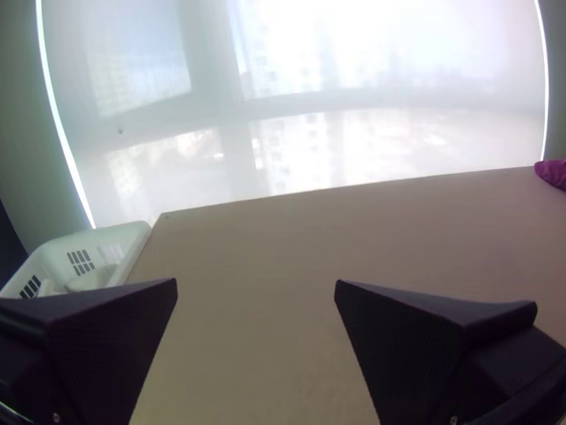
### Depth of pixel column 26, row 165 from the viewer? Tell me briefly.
67.6 cm.

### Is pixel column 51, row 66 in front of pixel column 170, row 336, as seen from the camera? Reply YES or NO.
NO

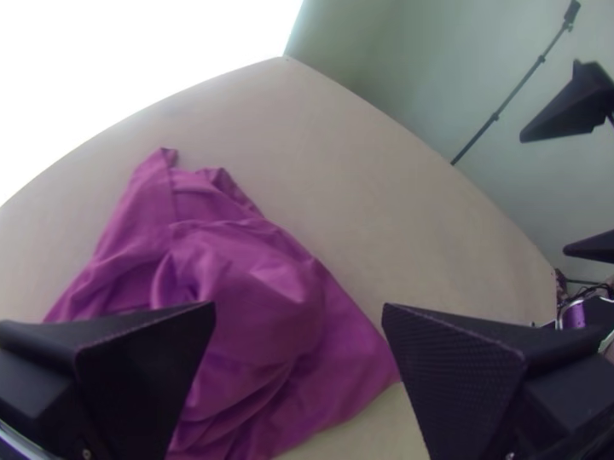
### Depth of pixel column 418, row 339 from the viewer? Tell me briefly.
8.0 cm.

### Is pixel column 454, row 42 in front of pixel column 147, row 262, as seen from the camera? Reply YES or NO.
NO

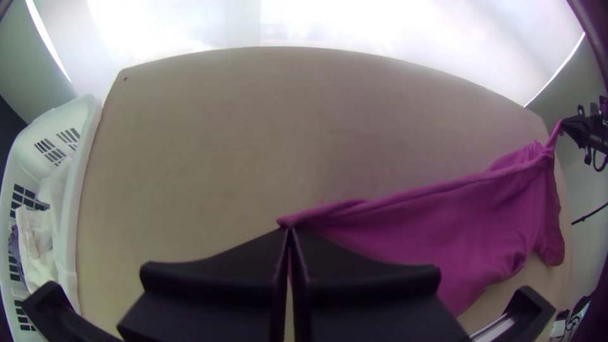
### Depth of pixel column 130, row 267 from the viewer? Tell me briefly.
13.9 cm.

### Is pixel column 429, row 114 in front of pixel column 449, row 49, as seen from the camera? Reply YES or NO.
YES

